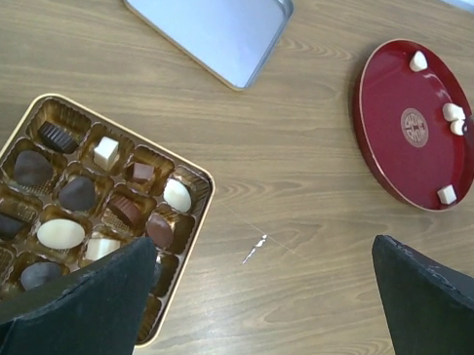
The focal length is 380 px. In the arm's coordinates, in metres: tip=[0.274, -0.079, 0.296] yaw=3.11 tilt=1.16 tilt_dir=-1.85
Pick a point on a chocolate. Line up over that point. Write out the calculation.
Chocolate: at (32, 168)
Spot straight below the gripper: (130, 269)
Error right in the image: about -0.096 m
Error up in the image: about 0.087 m
Image right, in the arm's axes = (cos(yaw), sin(yaw)) = (cos(3.11), sin(3.11)) = (-1.000, 0.032)
Image up, in the arm's axes = (-sin(yaw), cos(yaw)) = (-0.032, -1.000)
Move = error right * image right + error up * image up = -0.096 * (-1.000, 0.032) + 0.087 * (-0.032, -1.000) = (0.093, -0.090) m
Goal = tip + move = (0.274, -0.079) + (0.093, -0.090) = (0.367, -0.169) m
Length of the move = sqrt(0.093^2 + (-0.090)^2) = 0.129 m
Lined up to begin with (within 0.02 m)? 0.129 >= 0.02, so no
